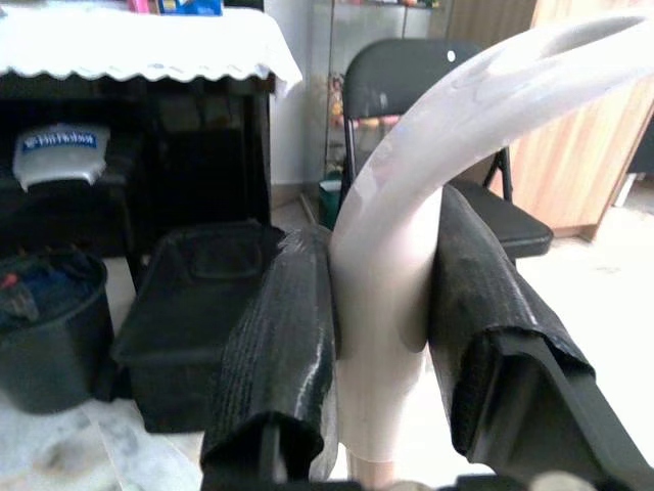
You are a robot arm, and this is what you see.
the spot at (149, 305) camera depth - 906 mm
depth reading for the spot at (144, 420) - 884 mm
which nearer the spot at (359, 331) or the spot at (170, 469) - The spot at (359, 331)
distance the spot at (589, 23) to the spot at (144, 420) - 1026 mm
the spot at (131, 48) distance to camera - 864 mm
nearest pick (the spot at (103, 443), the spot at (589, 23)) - The spot at (589, 23)
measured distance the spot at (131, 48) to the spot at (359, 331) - 987 mm
